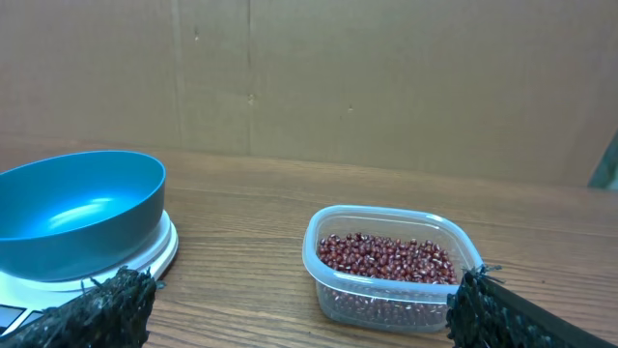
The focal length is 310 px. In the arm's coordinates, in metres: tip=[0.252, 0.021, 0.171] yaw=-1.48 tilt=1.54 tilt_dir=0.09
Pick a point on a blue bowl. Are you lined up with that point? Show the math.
Blue bowl: at (82, 198)
Going straight down, the gripper lands: below the picture
Offset right in the picture: about -0.262 m
Offset up in the picture: about 0.245 m
Picture right, in the arm's axes = (cos(yaw), sin(yaw)) = (cos(-1.48), sin(-1.48)) = (0.091, -0.996)
Picture up, in the arm's axes = (-sin(yaw), cos(yaw)) = (0.996, 0.091)
Move = offset right * picture right + offset up * picture up = -0.262 * (0.091, -0.996) + 0.245 * (0.996, 0.091) = (0.220, 0.283) m
New position = tip + move = (0.252, 0.021) + (0.220, 0.283) = (0.472, 0.304) m
Length of the move = sqrt(0.220^2 + 0.283^2) = 0.358 m
Lined up (within 0.02 m)? 0.358 >= 0.02, so no
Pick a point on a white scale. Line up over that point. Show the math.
White scale: at (29, 296)
Going straight down, the gripper lands: below the picture
Offset right in the picture: about -0.239 m
Offset up in the picture: about 0.127 m
Picture right, in the arm's axes = (cos(yaw), sin(yaw)) = (cos(-1.48), sin(-1.48)) = (0.091, -0.996)
Picture up, in the arm's axes = (-sin(yaw), cos(yaw)) = (0.996, 0.091)
Move = offset right * picture right + offset up * picture up = -0.239 * (0.091, -0.996) + 0.127 * (0.996, 0.091) = (0.105, 0.250) m
New position = tip + move = (0.252, 0.021) + (0.105, 0.250) = (0.357, 0.271) m
Length of the move = sqrt(0.105^2 + 0.250^2) = 0.271 m
Already lined up (within 0.02 m)? 0.271 >= 0.02, so no
